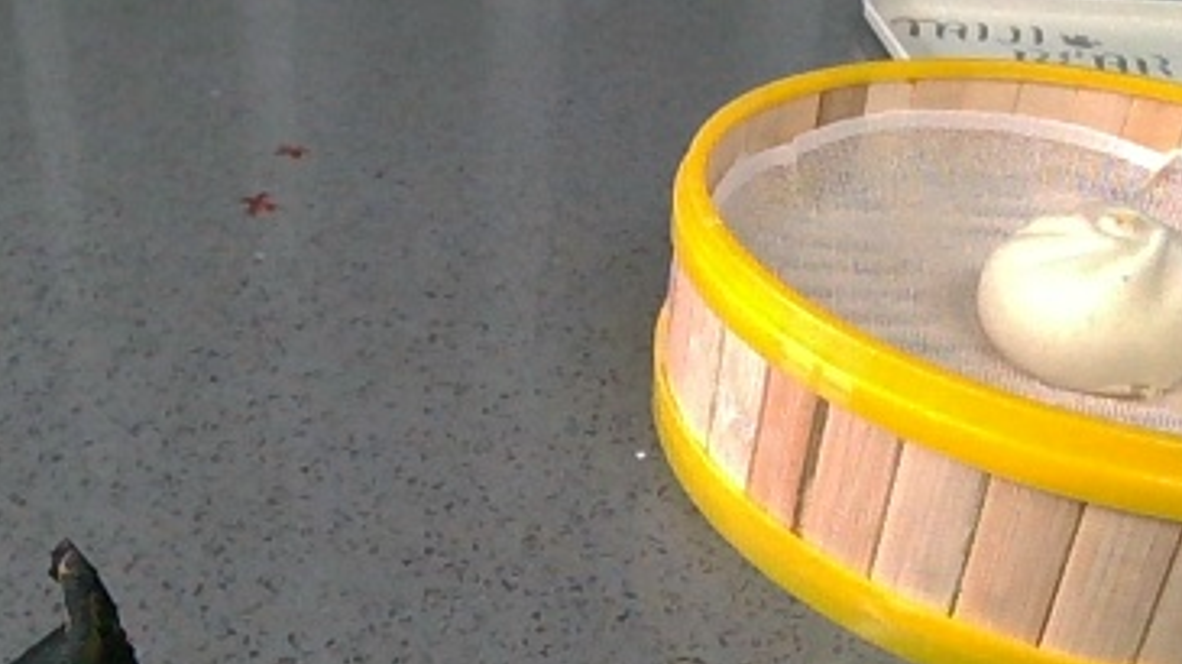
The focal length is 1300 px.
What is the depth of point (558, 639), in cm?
27.6
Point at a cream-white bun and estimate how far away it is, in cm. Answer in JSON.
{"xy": [1099, 296], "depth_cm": 30.9}
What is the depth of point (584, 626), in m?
0.279
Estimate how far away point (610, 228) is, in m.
0.450
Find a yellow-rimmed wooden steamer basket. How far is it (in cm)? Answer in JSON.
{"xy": [1041, 545], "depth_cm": 24.7}
